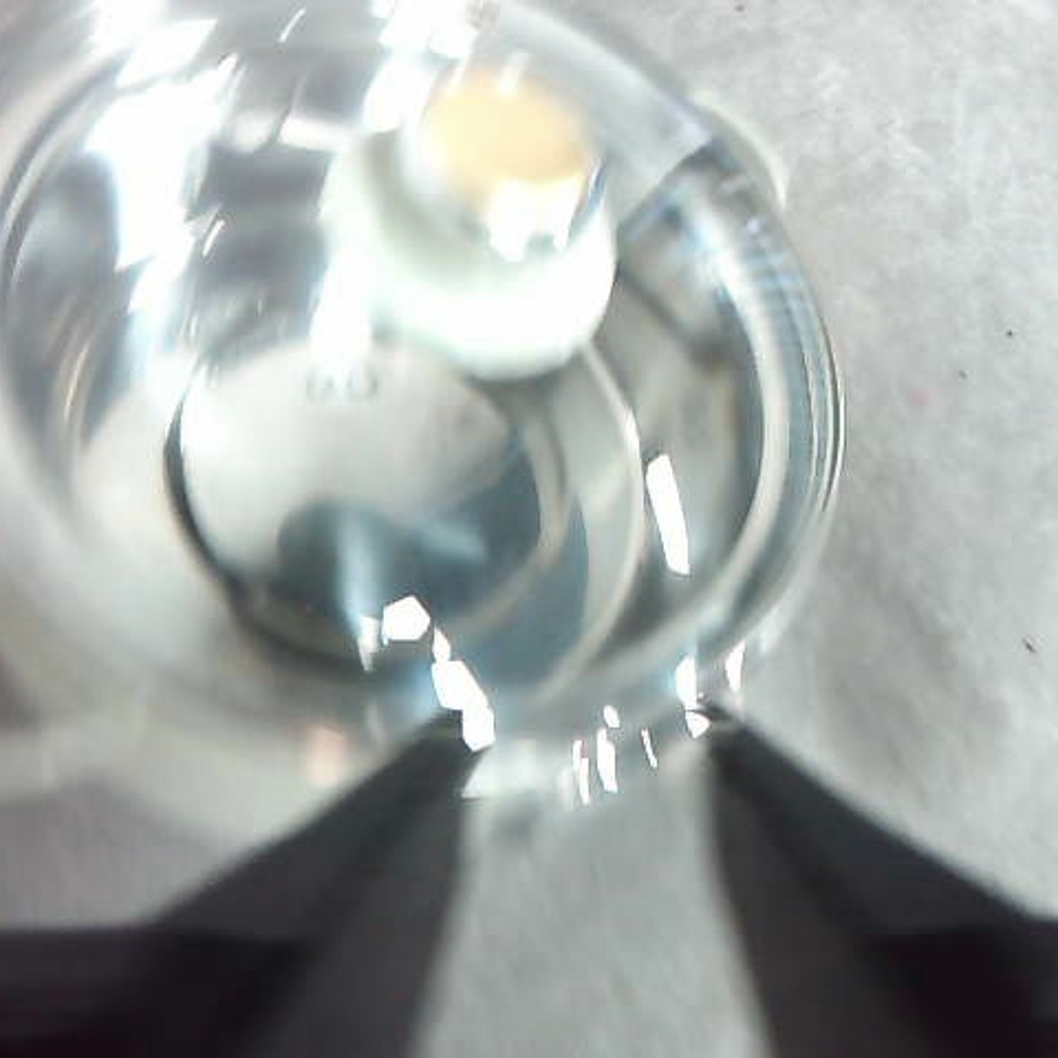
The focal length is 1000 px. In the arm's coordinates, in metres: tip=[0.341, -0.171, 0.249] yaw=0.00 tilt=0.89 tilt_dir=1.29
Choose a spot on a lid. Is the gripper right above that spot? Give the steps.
Lid: at (375, 397)
Going straight down, the gripper lands at: (357, 952)
Gap right in the picture ≈ -0.019 m
Gap up in the picture ≈ 0.171 m
Picture right, in the arm's axes = (cos(yaw), sin(yaw)) = (cos(0.00), sin(0.00)) = (1.000, 0.000)
Picture up, in the arm's axes = (-sin(yaw), cos(yaw)) = (0.000, 1.000)
Move = gap right * picture right + gap up * picture up = -0.019 * (1.000, 0.000) + 0.171 * (0.000, 1.000) = (-0.019, 0.171) m
Target = tip + move = (0.341, -0.171) + (-0.019, 0.171) = (0.322, 0.000) m
Length of the move = sqrt((-0.019)^2 + 0.171^2) = 0.172 m
Lined up (within 0.02 m)? 0.172 >= 0.02, so no
